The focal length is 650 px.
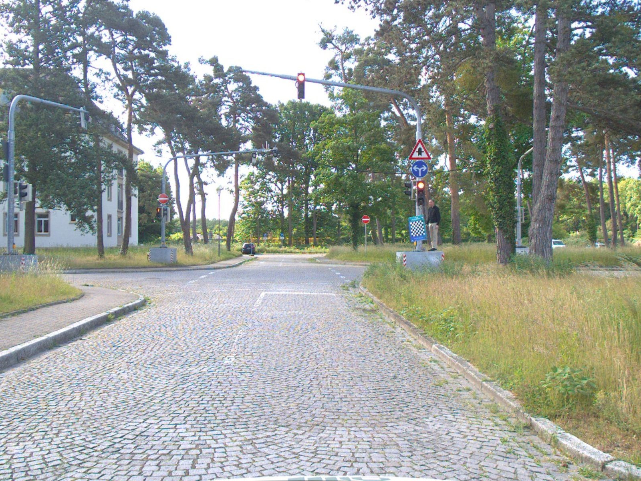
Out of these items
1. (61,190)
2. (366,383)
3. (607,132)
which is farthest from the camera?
(61,190)

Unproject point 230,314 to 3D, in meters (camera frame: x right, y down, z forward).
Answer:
(-1.92, 1.49, 13.71)

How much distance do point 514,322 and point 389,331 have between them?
413cm

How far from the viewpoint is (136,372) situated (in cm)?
777

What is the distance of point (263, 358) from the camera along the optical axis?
8.56 m

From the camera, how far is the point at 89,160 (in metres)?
37.9

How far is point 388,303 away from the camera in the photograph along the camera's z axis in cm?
1604

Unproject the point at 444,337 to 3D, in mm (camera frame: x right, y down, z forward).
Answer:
(1963, 1463, 10292)

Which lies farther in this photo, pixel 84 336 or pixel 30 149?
pixel 30 149

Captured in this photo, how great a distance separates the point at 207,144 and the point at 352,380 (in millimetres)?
35627

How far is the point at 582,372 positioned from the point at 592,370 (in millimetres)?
378

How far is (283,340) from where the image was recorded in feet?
33.0

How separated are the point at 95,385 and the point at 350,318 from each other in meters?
6.98

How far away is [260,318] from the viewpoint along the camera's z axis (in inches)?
511

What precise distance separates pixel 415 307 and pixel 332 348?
14.4ft

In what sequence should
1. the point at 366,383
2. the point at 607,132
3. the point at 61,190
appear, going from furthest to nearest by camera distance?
the point at 61,190 → the point at 607,132 → the point at 366,383

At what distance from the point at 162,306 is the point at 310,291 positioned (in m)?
5.36

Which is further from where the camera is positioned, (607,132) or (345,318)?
(607,132)

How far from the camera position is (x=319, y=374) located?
298 inches

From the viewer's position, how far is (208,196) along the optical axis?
2385 inches

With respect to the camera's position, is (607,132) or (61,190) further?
(61,190)

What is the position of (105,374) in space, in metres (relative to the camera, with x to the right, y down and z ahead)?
(-2.61, 1.55, 7.81)

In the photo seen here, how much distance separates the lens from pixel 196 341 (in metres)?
9.98
